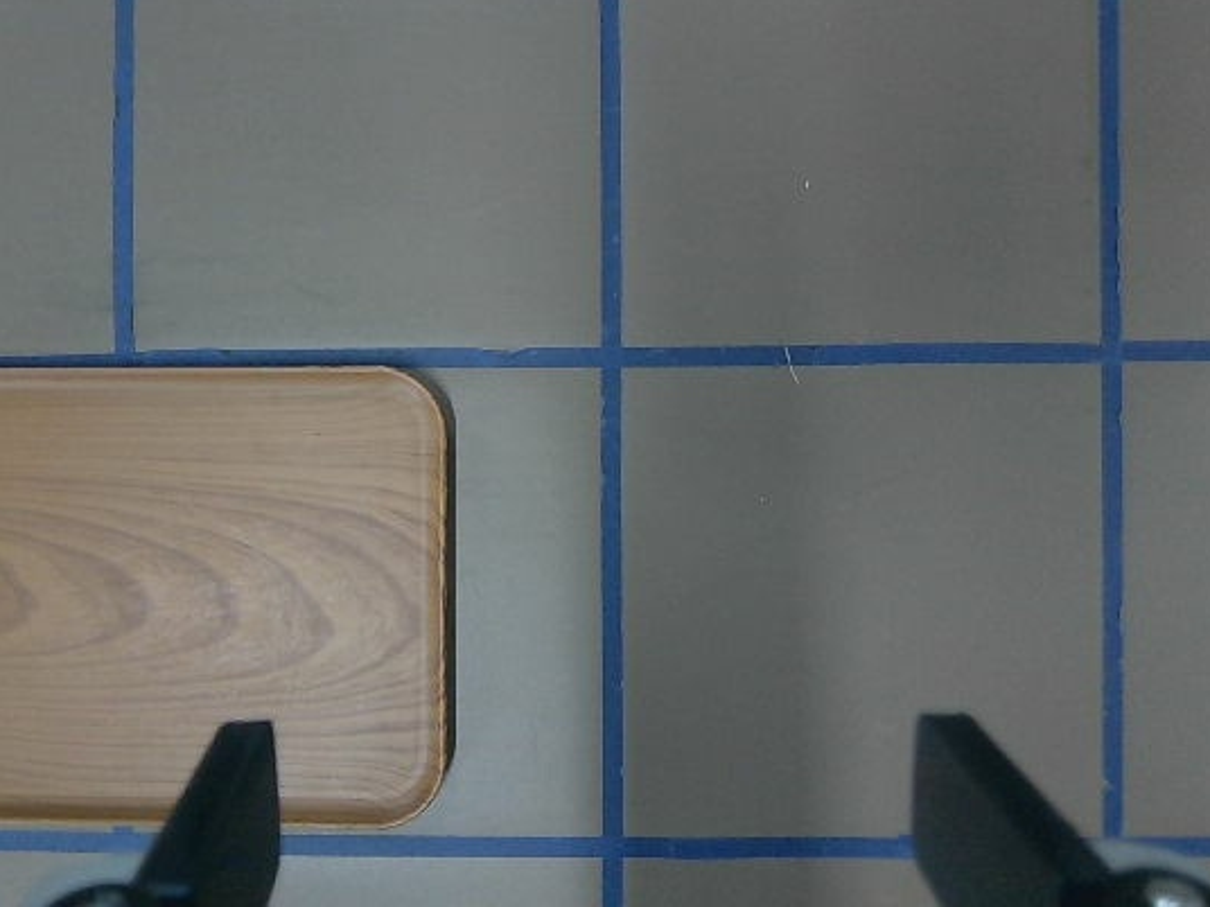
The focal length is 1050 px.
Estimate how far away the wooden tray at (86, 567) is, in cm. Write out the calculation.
Actual size ≈ 22.2 cm
Edge pixels: (136, 371), (136, 817)
Size in the image = 817 − 371 = 446 px
Depth = focal length × actual size / size in the image = 1050 × 22.2 / 446 = 52.3 cm
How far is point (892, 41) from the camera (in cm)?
51.4
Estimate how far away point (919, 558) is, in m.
0.510
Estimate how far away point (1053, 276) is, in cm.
51.0
